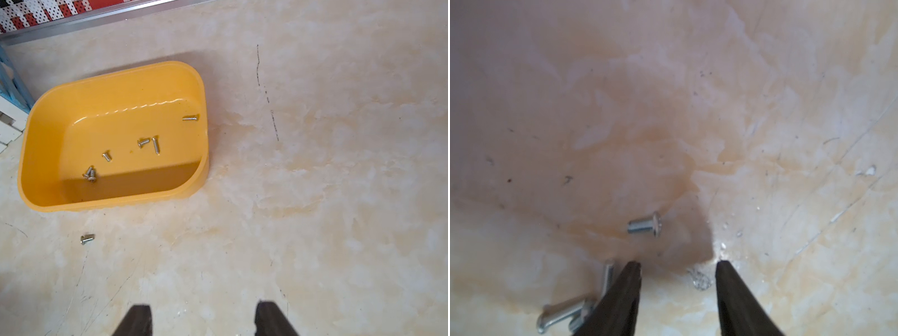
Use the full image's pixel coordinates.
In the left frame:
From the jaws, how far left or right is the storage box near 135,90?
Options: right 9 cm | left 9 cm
left 9 cm
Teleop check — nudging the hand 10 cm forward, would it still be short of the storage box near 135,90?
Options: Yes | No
Yes
